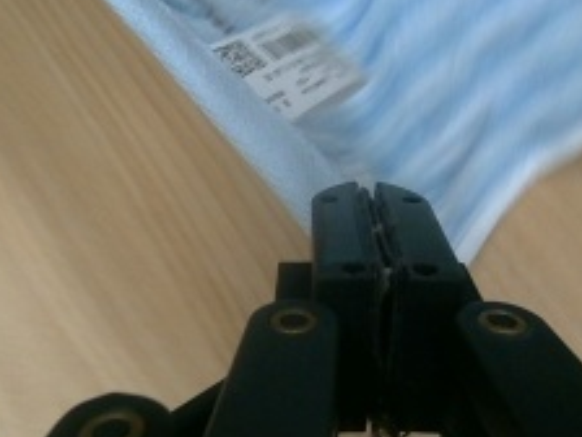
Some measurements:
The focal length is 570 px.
z offset pixel (432, 55) from pixel (320, 279) - 15.0 cm
z offset pixel (302, 68) from pixel (3, 329) - 3.5 cm
pixel (6, 105) depth - 20.7 cm
lens-to-pixel (248, 313) distance - 19.1 cm
measured depth of pixel (349, 94) - 21.5 cm
Distance (pixel (432, 55), pixel (302, 68)) - 5.6 cm
distance from pixel (248, 313) to pixel (3, 329) - 7.7 cm
